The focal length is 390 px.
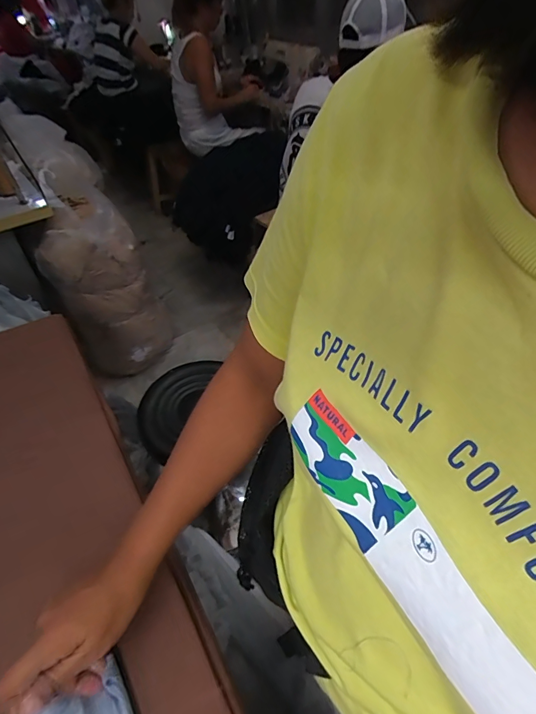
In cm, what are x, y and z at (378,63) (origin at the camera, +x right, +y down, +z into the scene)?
(5.5, -14.6, 19.4)

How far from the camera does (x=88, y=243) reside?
1.296 meters

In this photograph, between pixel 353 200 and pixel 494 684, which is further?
pixel 353 200

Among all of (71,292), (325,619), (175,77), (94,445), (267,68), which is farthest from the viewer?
(267,68)

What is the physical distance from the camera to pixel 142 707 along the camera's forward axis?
13.03 inches

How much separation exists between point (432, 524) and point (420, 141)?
0.168 metres

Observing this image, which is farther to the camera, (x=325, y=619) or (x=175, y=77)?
(x=175, y=77)

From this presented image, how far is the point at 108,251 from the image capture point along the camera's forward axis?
4.346 ft

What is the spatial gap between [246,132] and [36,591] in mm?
2197

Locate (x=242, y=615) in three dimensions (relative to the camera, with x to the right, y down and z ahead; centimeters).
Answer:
(-3.7, 37.2, 56.2)

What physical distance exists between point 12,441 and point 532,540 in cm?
61.4

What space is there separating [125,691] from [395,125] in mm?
460

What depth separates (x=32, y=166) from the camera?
4.785ft

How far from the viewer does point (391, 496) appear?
0.607 feet

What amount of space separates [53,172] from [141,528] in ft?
5.347

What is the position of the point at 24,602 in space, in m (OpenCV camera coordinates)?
(-0.278, 0.280, 0.447)

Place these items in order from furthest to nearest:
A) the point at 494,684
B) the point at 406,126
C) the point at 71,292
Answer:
1. the point at 71,292
2. the point at 406,126
3. the point at 494,684

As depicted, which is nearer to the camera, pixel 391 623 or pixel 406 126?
pixel 406 126

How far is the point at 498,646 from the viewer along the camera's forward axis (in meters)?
0.136

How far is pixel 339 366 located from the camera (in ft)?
0.706

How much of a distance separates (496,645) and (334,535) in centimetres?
13.1

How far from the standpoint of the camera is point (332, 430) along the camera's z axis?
21.0 centimetres

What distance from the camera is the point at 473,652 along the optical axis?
5.58 inches
